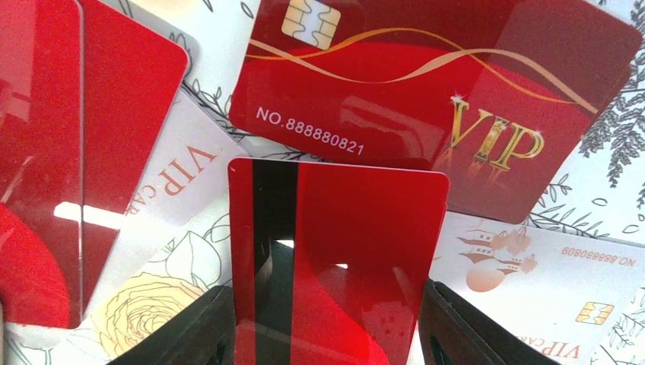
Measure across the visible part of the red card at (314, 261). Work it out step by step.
Physical size ≈ 5.3 cm
Edges: (232, 261), (430, 261)
Size in the image = 430 - 232 = 198 px
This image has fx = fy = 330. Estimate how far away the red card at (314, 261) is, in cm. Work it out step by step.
Depth = focal length × physical size / size in the image = 330 × 5.3 / 198 = 8.8 cm
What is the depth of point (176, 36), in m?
0.069
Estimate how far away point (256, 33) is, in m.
0.070
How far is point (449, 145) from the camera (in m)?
0.083
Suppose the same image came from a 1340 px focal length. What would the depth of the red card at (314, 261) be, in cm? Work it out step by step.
Depth = focal length × physical size / size in the image = 1340 × 5.3 / 198 = 35.9 cm
